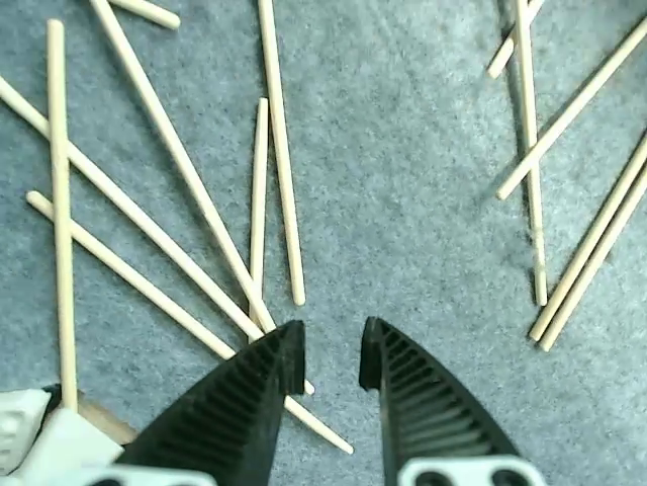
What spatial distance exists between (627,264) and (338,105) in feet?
0.659

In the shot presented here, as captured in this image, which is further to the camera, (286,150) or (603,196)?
(603,196)

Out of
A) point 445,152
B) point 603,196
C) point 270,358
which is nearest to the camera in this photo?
point 270,358

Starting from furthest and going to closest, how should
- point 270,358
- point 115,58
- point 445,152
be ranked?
point 445,152, point 115,58, point 270,358

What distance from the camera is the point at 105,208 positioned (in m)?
0.193

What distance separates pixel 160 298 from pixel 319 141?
0.100m

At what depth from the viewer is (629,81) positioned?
9.52 inches

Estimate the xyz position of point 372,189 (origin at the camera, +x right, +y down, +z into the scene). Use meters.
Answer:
(0.019, -0.026, 0.221)

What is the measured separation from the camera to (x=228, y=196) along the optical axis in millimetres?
204

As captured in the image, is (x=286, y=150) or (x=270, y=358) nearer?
(x=270, y=358)

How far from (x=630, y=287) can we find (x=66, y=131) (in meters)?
0.311

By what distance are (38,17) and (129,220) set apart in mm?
82

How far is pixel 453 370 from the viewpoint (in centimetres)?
26.1

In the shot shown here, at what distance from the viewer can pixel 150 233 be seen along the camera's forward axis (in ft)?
0.636

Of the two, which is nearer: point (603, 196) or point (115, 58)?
point (115, 58)

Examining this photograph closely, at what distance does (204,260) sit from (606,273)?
22.9 cm

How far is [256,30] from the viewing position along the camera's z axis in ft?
0.622

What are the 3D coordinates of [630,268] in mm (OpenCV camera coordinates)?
(178, 15, 276)

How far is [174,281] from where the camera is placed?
20.8 cm

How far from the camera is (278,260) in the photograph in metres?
0.218

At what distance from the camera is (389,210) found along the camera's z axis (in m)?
0.225

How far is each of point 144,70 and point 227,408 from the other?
148mm

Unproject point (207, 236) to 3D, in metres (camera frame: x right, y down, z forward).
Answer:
(-0.057, -0.004, 0.207)
